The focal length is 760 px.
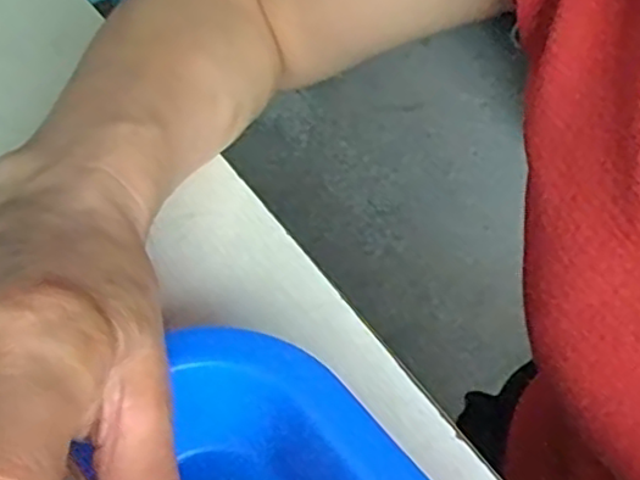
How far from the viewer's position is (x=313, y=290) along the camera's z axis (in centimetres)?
28.2

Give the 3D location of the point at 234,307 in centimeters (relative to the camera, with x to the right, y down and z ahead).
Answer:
(-3.1, 2.5, 27.6)

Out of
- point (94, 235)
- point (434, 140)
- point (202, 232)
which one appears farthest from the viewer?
point (434, 140)

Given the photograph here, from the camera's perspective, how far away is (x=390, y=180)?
1433 mm

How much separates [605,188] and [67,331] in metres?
0.16

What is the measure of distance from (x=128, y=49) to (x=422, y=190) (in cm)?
114.0

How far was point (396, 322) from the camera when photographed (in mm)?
1167

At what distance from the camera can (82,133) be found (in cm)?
24.4

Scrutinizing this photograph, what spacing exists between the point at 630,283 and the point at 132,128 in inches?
6.26

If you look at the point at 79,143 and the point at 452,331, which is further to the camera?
the point at 452,331

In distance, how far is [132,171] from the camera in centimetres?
23.5

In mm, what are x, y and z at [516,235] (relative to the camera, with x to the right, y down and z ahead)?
(329, -6, 1304)

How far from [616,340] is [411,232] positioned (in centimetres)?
110.4

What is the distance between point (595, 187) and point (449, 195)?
1.17 meters

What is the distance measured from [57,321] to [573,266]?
15.6 centimetres

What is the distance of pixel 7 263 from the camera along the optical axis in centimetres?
17.1

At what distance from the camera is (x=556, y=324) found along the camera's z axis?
242mm

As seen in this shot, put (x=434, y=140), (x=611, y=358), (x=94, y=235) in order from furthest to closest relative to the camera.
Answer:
(x=434, y=140) > (x=611, y=358) > (x=94, y=235)

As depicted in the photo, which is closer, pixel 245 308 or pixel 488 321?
pixel 245 308

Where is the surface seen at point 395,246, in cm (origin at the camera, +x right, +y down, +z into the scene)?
(12.7, 1.2, 129.7)

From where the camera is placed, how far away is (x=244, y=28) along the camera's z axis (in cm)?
33.7

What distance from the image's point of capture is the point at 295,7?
342mm

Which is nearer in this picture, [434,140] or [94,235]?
[94,235]
